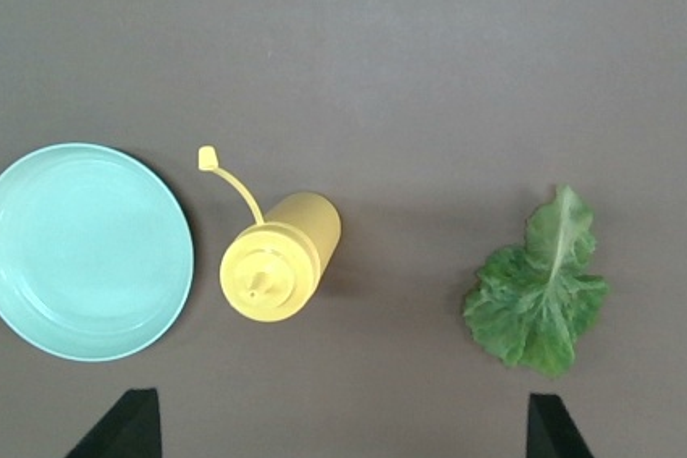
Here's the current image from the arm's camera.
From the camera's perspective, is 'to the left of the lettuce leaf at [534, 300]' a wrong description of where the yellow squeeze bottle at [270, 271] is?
No.
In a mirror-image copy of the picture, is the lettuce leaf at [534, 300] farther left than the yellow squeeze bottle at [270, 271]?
Yes.
